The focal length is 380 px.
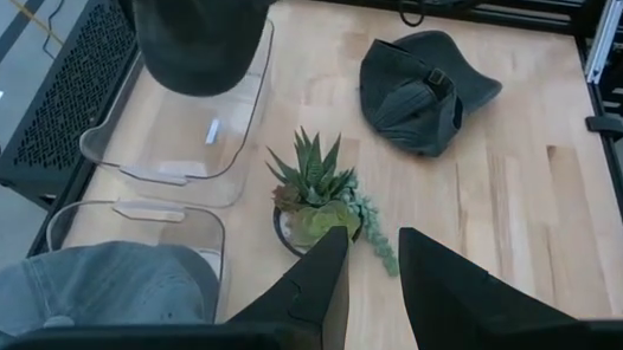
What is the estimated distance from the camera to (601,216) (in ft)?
1.656

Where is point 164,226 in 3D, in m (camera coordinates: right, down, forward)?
(-0.184, 0.064, 0.491)

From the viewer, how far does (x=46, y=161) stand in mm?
847

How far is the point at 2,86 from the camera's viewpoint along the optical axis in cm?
170.4

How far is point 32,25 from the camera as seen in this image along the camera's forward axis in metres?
1.897

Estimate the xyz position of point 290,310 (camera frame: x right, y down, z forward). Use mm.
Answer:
(-3, 22, 62)

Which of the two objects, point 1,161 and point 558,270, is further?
point 1,161

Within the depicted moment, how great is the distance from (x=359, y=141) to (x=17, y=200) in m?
1.414

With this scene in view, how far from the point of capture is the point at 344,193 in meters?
0.429

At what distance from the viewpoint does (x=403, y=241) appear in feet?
0.323

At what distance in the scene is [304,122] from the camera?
56.8 centimetres

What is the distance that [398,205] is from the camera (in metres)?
0.509

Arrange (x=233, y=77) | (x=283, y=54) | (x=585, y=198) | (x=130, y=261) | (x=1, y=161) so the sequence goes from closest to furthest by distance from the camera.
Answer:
(x=130, y=261), (x=233, y=77), (x=585, y=198), (x=283, y=54), (x=1, y=161)

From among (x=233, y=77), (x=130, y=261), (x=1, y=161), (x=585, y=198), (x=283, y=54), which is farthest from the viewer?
(x=1, y=161)

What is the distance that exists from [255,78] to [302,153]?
223 millimetres

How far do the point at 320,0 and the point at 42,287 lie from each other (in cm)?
60.9

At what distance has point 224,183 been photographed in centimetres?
52.0

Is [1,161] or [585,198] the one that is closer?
[585,198]

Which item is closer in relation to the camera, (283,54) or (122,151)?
(122,151)

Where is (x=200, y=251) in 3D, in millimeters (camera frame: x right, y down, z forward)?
(-135, 93, 477)

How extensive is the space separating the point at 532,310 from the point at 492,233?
483 mm

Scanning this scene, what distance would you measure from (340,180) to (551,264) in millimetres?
302

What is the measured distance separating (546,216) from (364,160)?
26.1 centimetres
